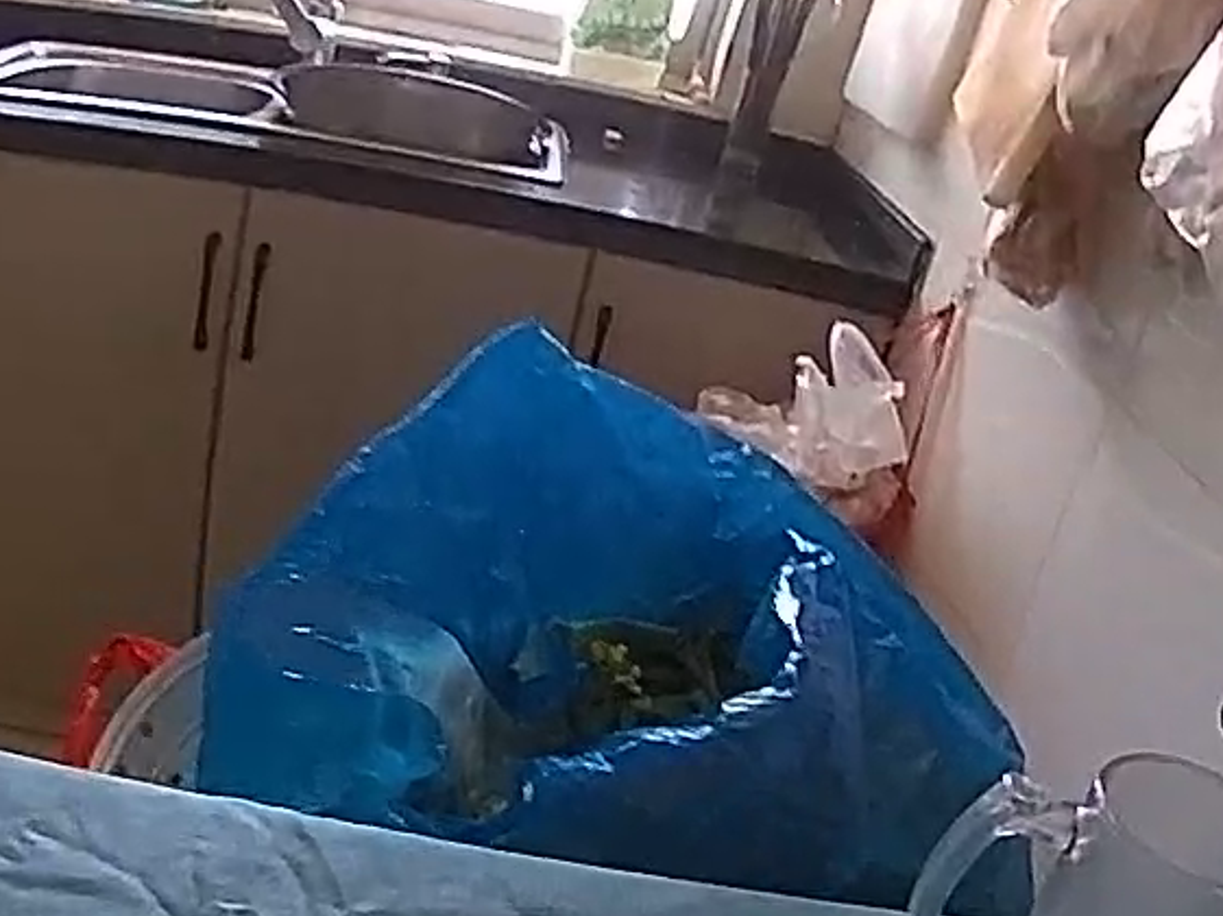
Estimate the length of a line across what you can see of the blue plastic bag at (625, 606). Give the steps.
Real span ≈ 40.7 cm
Opposite edges: (284, 543), (970, 671)
Span in pixels = sqrt((970 - 284)^2 + (671 - 543)^2) = 698 px
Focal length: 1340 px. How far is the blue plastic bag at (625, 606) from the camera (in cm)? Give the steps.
Distance from the camera = focal length * real span / span in pixels = 1340 * 40.7 / 698 = 78.1 cm
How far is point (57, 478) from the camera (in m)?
1.348
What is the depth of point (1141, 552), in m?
0.882
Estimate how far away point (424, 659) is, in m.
0.748
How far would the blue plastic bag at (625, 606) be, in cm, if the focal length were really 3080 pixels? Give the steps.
Distance from the camera = focal length * real span / span in pixels = 3080 * 40.7 / 698 = 179.6 cm
